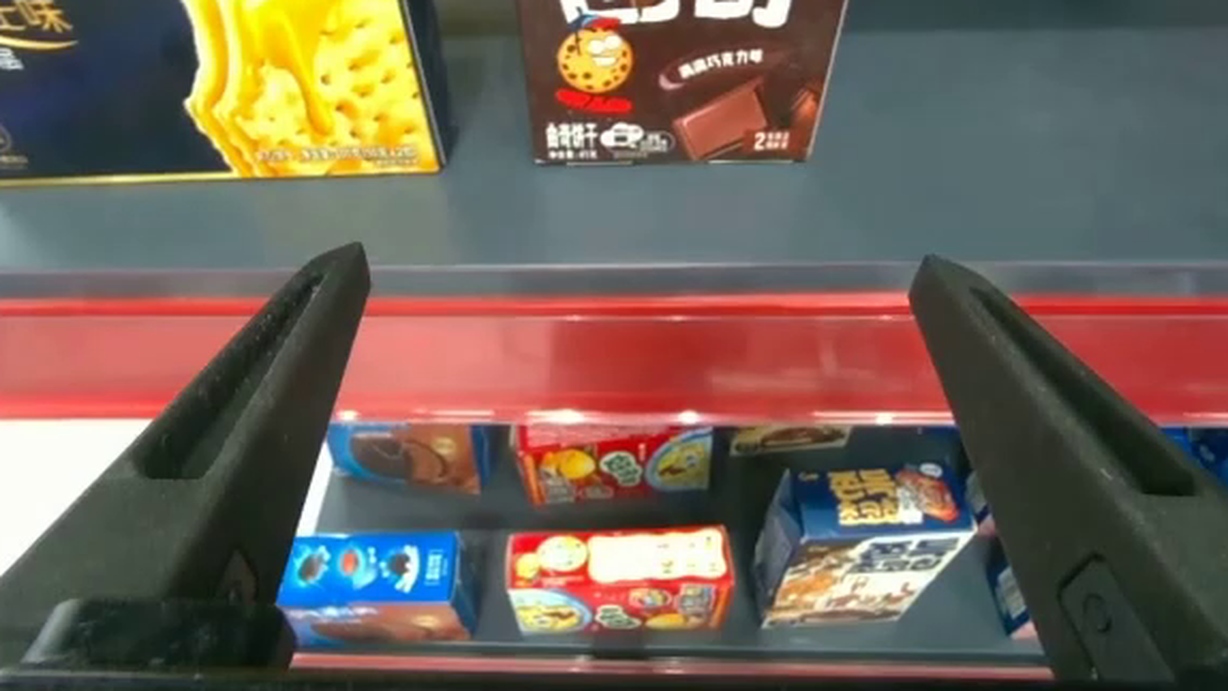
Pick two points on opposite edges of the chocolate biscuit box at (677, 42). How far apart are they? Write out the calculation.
True size ≈ 8.5 cm
Edges: (523, 42), (837, 42)
Size in the image = 837 − 523 = 314 px
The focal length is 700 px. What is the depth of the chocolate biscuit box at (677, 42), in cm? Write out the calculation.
Distance from the camera = focal length × true size / size in the image = 700 × 8.5 / 314 = 18.9 cm
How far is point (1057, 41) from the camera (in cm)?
25.9
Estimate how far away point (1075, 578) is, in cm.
8.2
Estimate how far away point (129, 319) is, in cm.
19.3
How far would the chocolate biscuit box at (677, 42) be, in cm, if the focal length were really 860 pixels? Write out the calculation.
Distance from the camera = focal length × true size / size in the image = 860 × 8.5 / 314 = 23.3 cm
